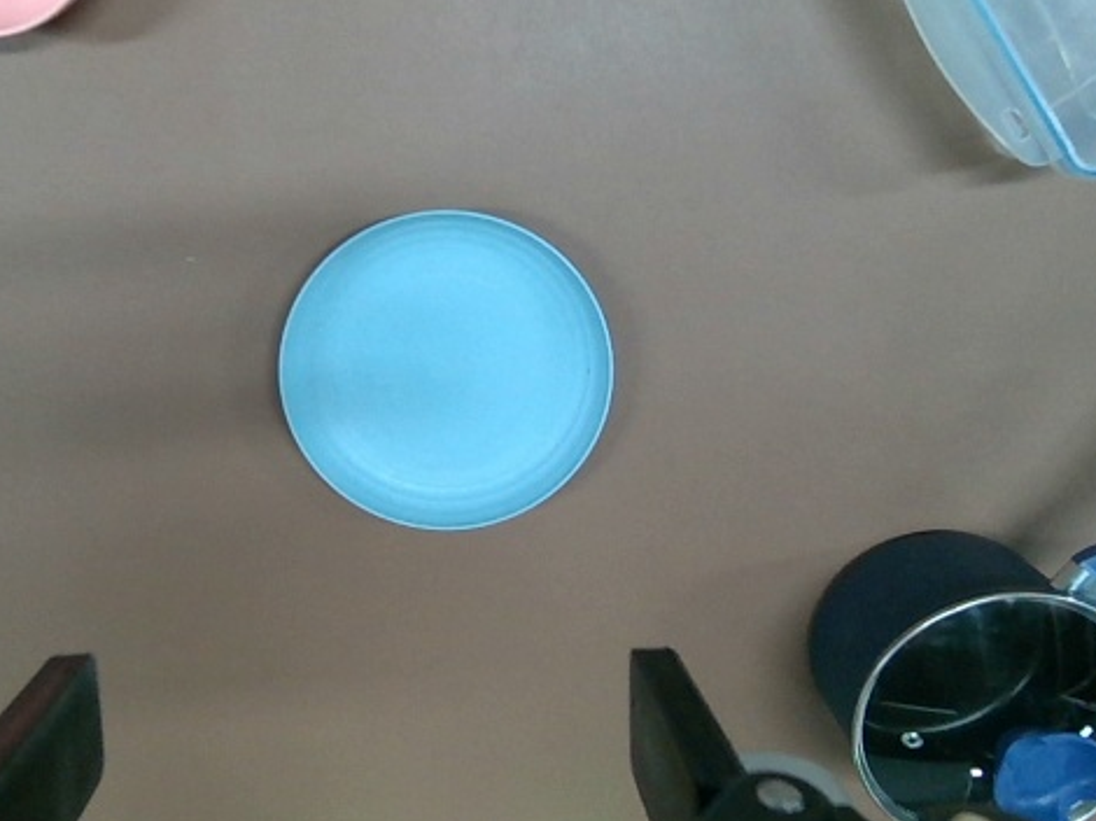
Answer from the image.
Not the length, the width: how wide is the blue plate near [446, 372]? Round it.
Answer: About 0.21 meters
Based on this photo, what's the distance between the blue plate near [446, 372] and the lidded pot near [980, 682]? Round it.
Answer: About 0.38 meters
